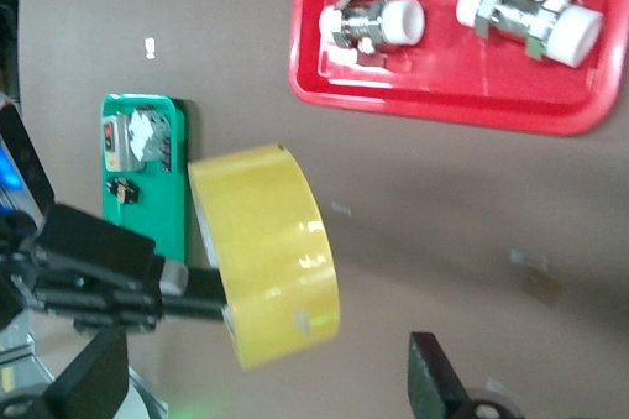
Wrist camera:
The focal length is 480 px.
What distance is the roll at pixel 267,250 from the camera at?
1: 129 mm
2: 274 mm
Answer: 2
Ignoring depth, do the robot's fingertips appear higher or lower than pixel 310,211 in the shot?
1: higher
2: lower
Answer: 2
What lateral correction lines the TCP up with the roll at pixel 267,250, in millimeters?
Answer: 9 mm left.
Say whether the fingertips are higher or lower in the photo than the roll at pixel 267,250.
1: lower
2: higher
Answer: 1
